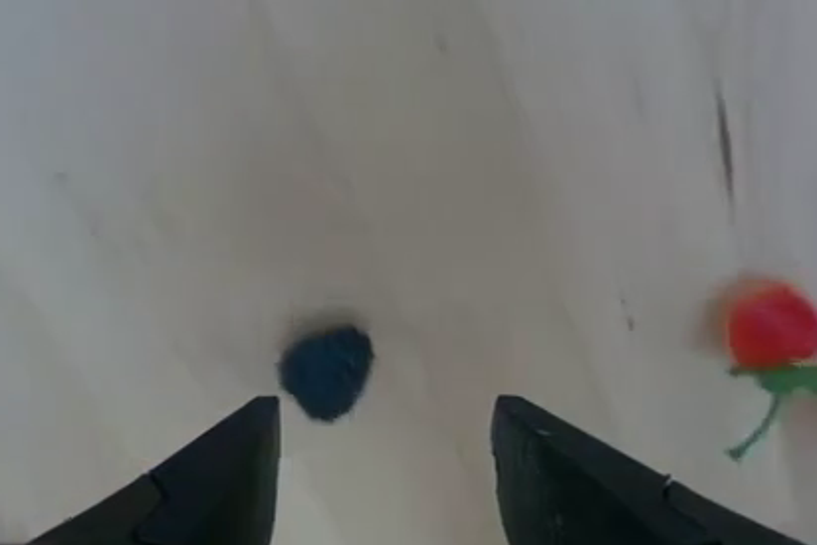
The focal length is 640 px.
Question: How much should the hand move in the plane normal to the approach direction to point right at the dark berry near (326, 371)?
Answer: left by 0.5 inches / down by 1.1 inches

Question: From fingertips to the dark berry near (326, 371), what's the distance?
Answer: 3.3 inches

